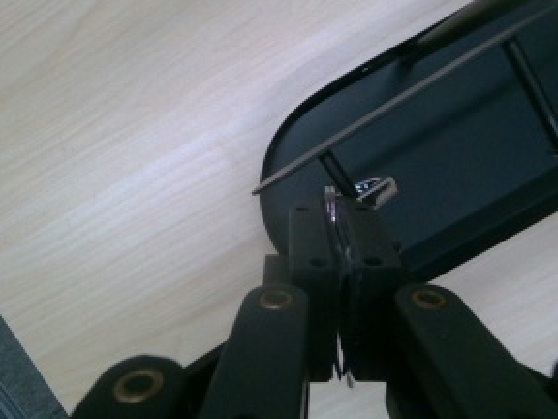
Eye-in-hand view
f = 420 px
Input: Could you work out the distance between the spot at pixel x=217, y=132 and the spot at pixel x=217, y=179? Answer in millimeters. Return JSON.
Output: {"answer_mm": 34}
Input: Please tell me the depth of the spot at pixel x=198, y=194 as seen from the camera. Answer in millimeters. Return JSON.
Output: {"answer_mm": 315}
Input: For this photo, is the spot at pixel x=477, y=346 or the spot at pixel x=217, y=179 closer to the camera? Return JSON.
Output: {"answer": "spot at pixel x=477, y=346"}
Input: Of the two, the spot at pixel x=361, y=354 and the spot at pixel x=543, y=286, which is closest to the camera? Return JSON.
Output: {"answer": "spot at pixel x=361, y=354"}
Input: Does the gap between the lens and the spot at pixel x=217, y=132 exceed 200 millimetres? Return JSON.
Output: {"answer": true}
